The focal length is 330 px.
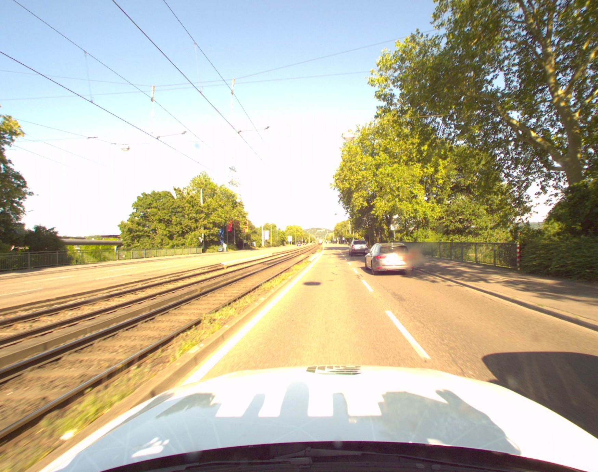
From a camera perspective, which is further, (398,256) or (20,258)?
(20,258)

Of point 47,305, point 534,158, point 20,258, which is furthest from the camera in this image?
point 20,258

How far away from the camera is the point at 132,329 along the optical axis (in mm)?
7373

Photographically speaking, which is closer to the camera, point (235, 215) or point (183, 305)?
point (183, 305)

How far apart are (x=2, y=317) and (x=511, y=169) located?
23.8 metres

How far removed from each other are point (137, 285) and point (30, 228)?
25.1 m

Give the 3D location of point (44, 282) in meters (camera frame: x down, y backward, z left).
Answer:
(2.27, -17.69, 12.40)

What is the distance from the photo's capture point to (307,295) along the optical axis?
31.0ft

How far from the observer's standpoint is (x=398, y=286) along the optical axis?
1071 cm

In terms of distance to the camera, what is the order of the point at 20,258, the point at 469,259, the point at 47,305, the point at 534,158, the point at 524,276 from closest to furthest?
the point at 47,305 < the point at 524,276 < the point at 469,259 < the point at 534,158 < the point at 20,258

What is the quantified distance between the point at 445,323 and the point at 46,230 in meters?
39.2

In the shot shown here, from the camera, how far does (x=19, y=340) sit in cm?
671

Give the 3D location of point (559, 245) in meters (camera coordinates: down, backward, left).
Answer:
(0.33, -11.03, -9.37)

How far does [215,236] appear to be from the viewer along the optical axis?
2565 inches

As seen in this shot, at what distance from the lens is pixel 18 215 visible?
31.7m

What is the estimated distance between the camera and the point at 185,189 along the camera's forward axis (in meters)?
69.0

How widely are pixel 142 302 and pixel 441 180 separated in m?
42.2

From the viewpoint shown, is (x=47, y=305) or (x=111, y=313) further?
(x=47, y=305)

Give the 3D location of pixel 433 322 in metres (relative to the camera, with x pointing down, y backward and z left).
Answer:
(1.59, -5.96, -2.54)

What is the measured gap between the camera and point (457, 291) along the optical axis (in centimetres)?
943

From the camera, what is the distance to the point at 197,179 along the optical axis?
6748cm

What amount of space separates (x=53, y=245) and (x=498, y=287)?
1296 inches

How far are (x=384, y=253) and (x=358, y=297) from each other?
523 cm
